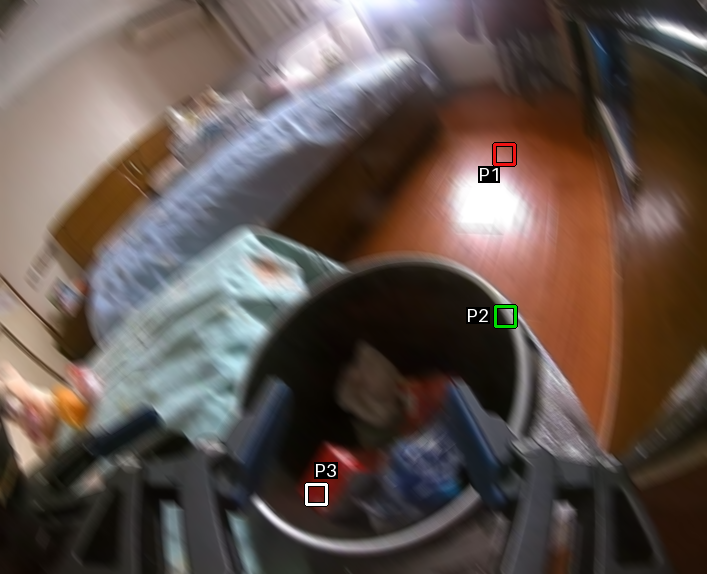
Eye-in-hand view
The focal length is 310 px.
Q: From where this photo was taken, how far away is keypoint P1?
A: From the look of it, keypoint P1 is 110.7cm from the camera.
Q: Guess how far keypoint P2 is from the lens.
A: The depth of keypoint P2 is 14.5cm.
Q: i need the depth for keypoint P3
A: In camera coordinates, keypoint P3 has a depth of 17.1cm.
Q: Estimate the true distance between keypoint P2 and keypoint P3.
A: Keypoint P2 and keypoint P3 sit about 16.3cm from each other.
